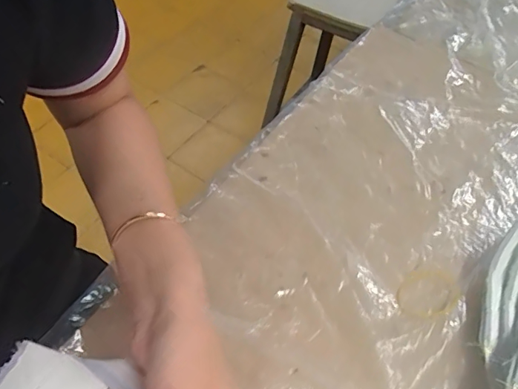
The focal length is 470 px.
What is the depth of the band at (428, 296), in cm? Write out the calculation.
Edge pixels: (396, 293), (460, 293)
Real size ≈ 5.0 cm
Size in the image = 460 − 396 = 64 px
Distance = focal length × real size ÷ size in the image = 470 × 5.0 ÷ 64 = 36.7 cm
